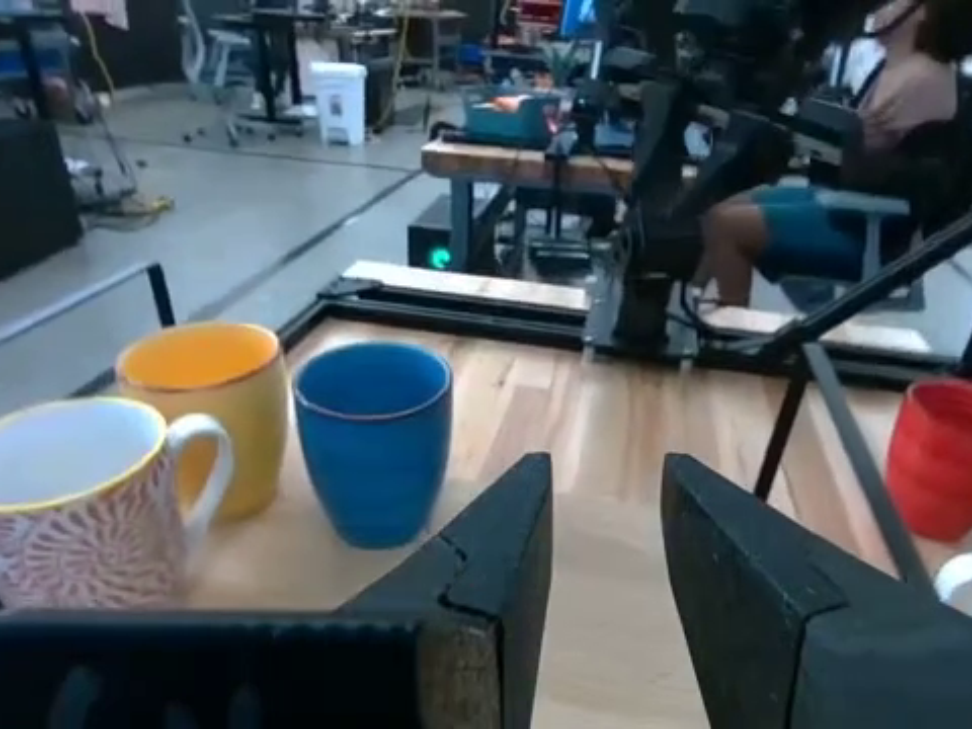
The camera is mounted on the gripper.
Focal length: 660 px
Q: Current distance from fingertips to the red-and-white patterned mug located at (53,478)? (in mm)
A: around 310 millimetres
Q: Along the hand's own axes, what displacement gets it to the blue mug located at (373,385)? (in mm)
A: left: 124 millimetres, down: 92 millimetres and forward: 282 millimetres
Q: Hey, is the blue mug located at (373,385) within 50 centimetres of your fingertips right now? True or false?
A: true
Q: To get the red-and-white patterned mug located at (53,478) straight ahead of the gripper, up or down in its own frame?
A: down
